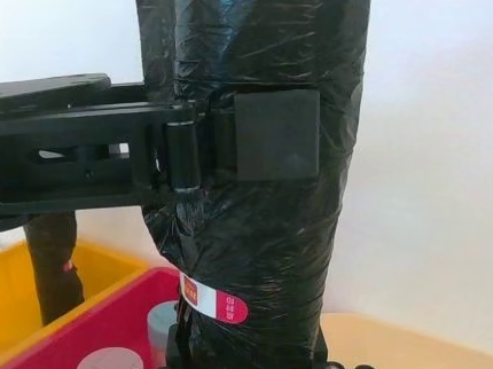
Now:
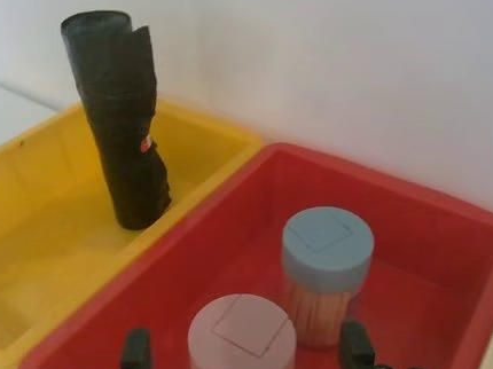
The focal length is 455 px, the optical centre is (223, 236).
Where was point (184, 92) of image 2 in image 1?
[100, 234]
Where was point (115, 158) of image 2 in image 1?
[44, 275]
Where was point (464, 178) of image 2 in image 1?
hidden
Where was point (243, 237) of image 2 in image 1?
[133, 331]
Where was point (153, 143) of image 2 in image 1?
[73, 267]
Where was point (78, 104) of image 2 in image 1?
[22, 241]
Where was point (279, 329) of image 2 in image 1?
[133, 363]
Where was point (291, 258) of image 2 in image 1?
[151, 329]
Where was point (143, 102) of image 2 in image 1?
[67, 237]
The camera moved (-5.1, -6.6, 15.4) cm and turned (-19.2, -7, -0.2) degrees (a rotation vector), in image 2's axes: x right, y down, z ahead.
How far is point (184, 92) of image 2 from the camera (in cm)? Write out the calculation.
In image 1: (100, 234)
Lens distortion: small
Without the rotation = (100, 234) rotated by (19.2, 7, 0.2) degrees = (153, 77)
Parallax in x = 153 − 184 = -31 px
Pixels from centre = 153 − 223 = -70 px
Depth = (focal length × move right − pixels from centre × move ahead) ÷ parallax = (455 × (-5.1) − (-70) × 15.4) ÷ (-31) = (-2320.5 − (-1078)) ÷ (-31) = -1242.5 ÷ (-31) = 40.1 cm
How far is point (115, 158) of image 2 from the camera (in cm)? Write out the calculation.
In image 1: (44, 275)
Lens distortion: small
Without the rotation = (44, 275) rotated by (19.2, 7, 0.2) degrees = (102, 121)
Parallax in y = 121 − 158 = -37 px
Pixels from centre = 121 − 236 = -115 px
Depth = (focal length × move down − pixels from centre × move ahead) ÷ parallax = (455 × (-6.6) − (-115) × 15.4) ÷ (-37) = (-3003 − (-1771)) ÷ (-37) = -1232 ÷ (-37) = 33.3 cm
